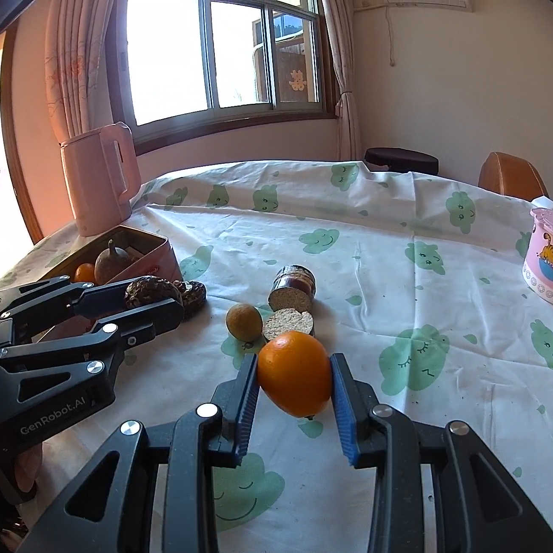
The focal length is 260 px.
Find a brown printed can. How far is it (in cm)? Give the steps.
Location: (294, 283)
Opposite edges: (272, 287), (315, 289)
Apparent size = √((315 - 272)² + (289 - 287)²) = 43 px
Physical size ≈ 3.3 cm
Depth = focal length · physical size / apparent size = 260 · 3.3 / 43 = 20.0 cm
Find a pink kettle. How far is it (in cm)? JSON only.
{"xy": [101, 167], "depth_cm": 36.0}
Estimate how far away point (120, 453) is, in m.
0.052
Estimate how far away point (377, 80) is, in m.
1.682
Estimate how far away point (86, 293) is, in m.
0.121
